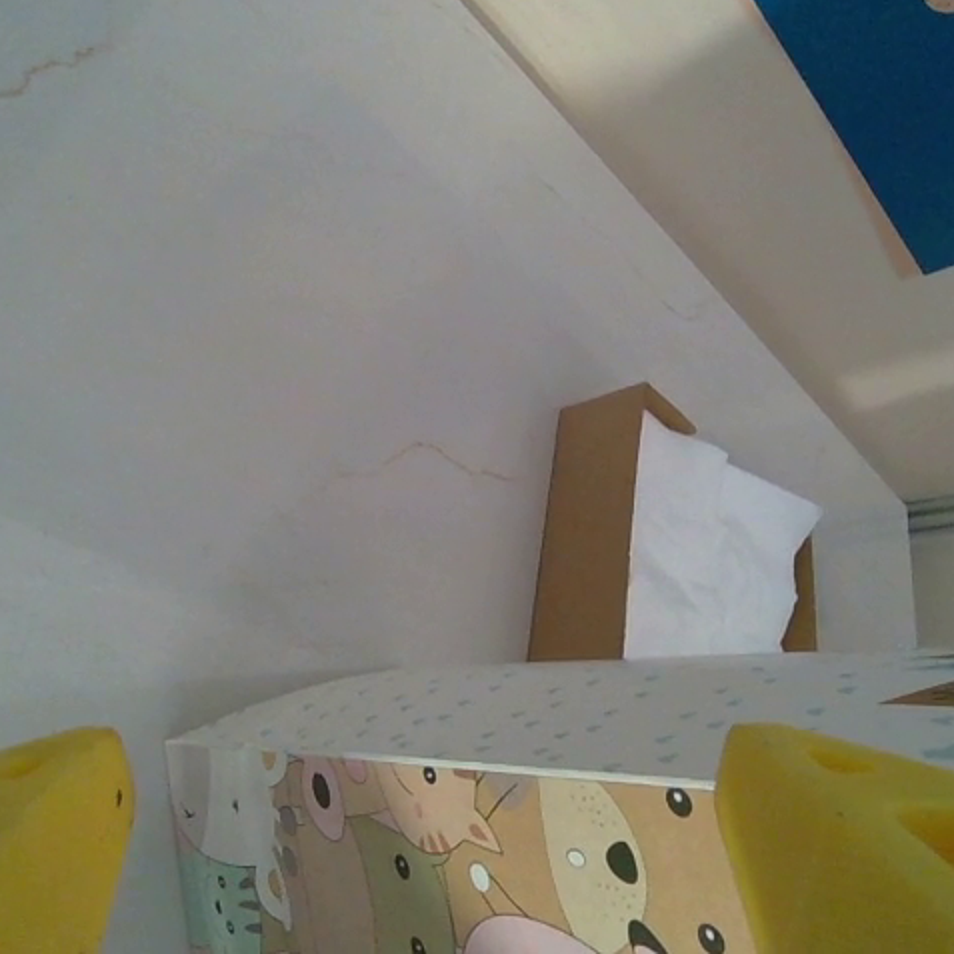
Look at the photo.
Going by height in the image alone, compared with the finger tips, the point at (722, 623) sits higher.
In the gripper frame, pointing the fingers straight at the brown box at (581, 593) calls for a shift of 8.0 cm right and 15.0 cm down.
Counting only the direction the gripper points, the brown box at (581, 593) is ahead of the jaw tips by 25.6 cm.
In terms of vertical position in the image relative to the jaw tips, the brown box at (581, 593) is further up.
